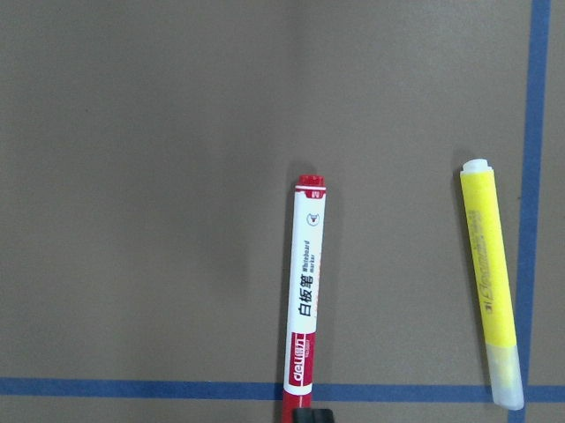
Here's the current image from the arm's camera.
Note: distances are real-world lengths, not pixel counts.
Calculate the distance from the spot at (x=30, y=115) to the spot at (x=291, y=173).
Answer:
Looks like 13.5 centimeters.
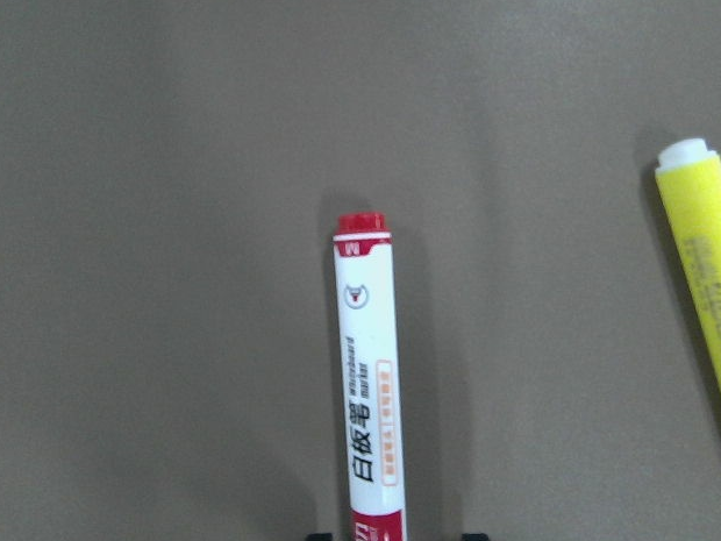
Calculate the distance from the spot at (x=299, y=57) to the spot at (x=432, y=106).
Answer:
Looks like 4.0 centimeters.
